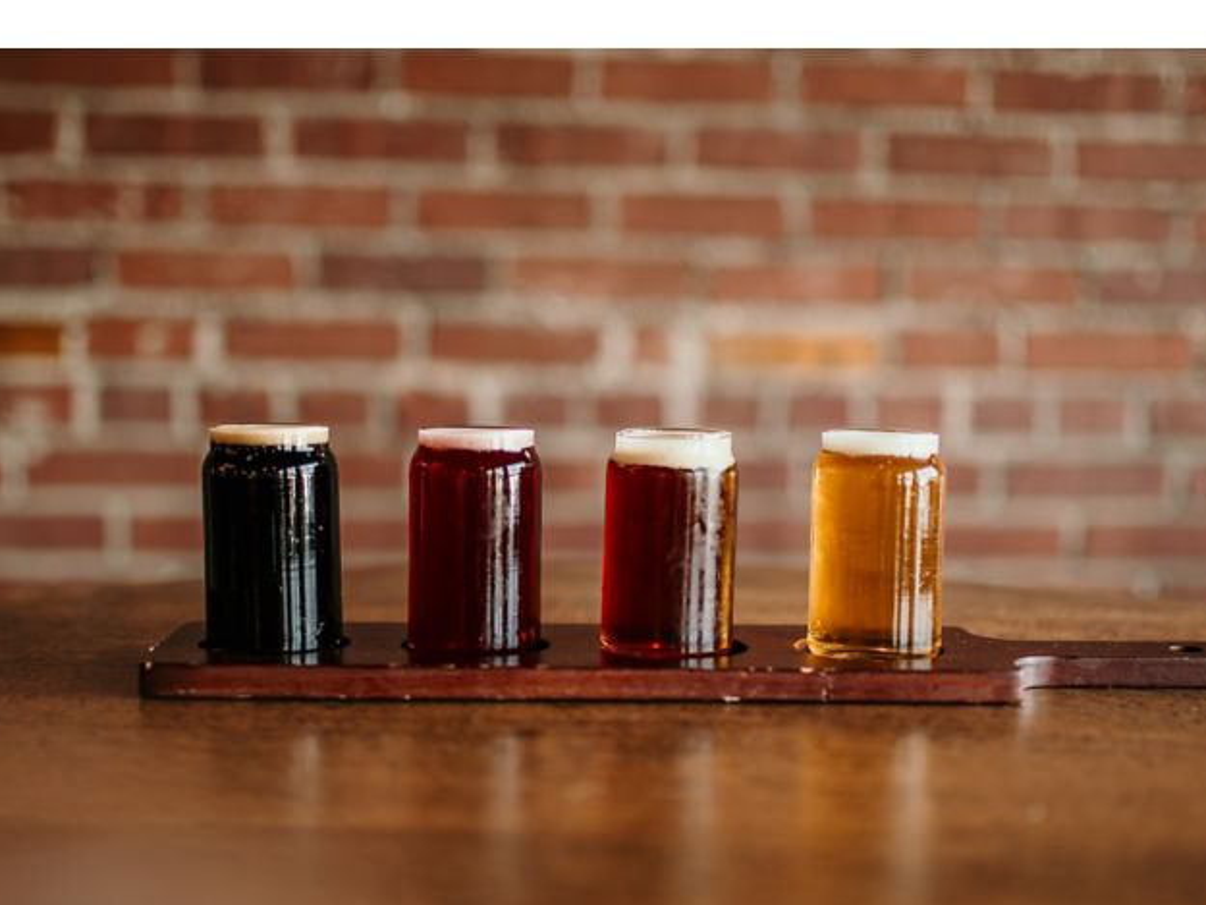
- Next, the distance between the golden beer glass at (877, 545) and the red beer glass at (668, 545). Use a full sentence.
- Measured in 3D, the distance from the golden beer glass at (877, 545) to the red beer glass at (668, 545) is 3.5 inches.
- How far into the scene is the red beer glass at (668, 545), counting from the camera? Use a full sentence.
- The range from the camera to the red beer glass at (668, 545) is 36.7 inches.
- The wooden serving board and point (54, 855): which one is nearer to the camera? Use a full sentence.
- Between the wooden serving board and point (54, 855), the one closer to the camera is point (54, 855).
- Who is nearer to the camera, point (846, 597) or point (888, 892)? Use a full sentence.
- Out of point (846, 597) and point (888, 892), closest to the camera is point (888, 892).
- Estimate the camera's range to the dark stout beer glass at (271, 539). Use a full sentence.
- The depth at the dark stout beer glass at (271, 539) is 36.5 inches.
- What distance is point (849, 539) from the camera at? Use a full sentence.
- The estimated depth of point (849, 539) from the camera is 37.2 inches.
- I want to know how far the wooden serving board at (695, 678) is from the dark stout beer glass at (271, 539). Use a full sentence.
- As the crow flies, the wooden serving board at (695, 678) to the dark stout beer glass at (271, 539) is 7.3 inches.
- How far into the scene is the golden beer glass at (877, 545), counting from the camera? Use a full sentence.
- The image puts the golden beer glass at (877, 545) at a depth of 37.1 inches.
